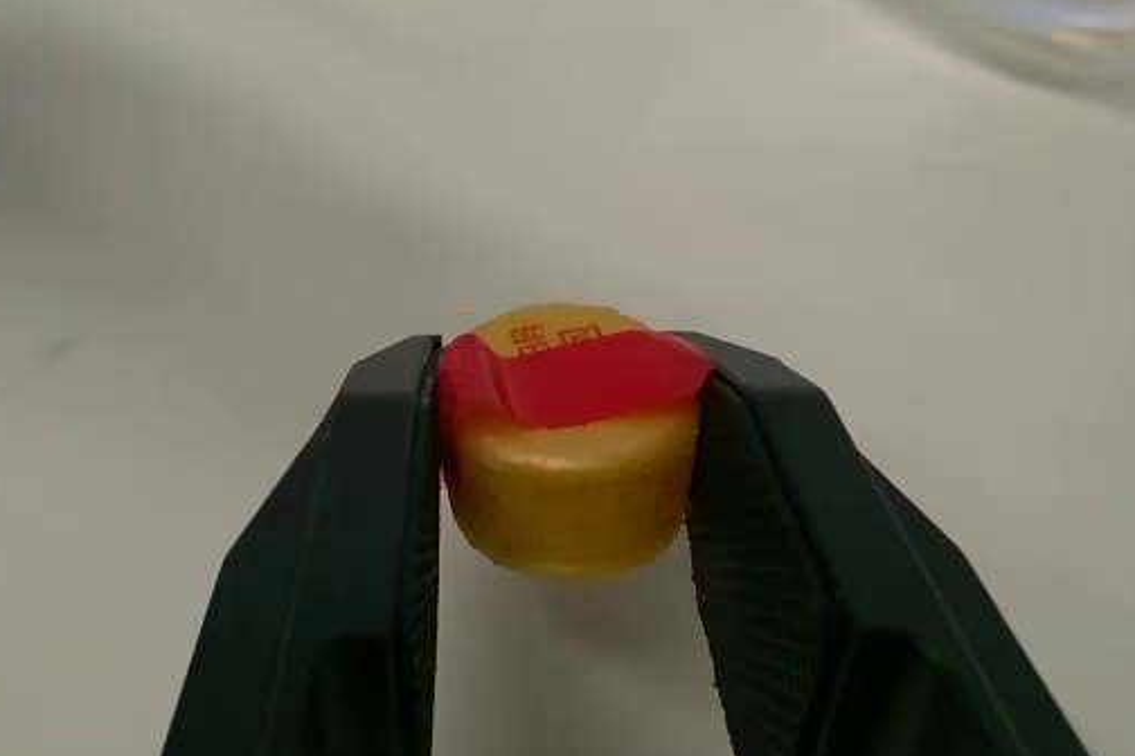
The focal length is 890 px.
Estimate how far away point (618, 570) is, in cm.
8.3
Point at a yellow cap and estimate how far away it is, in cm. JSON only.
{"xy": [566, 439], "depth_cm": 7.8}
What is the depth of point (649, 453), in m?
0.079
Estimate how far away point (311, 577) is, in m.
0.063
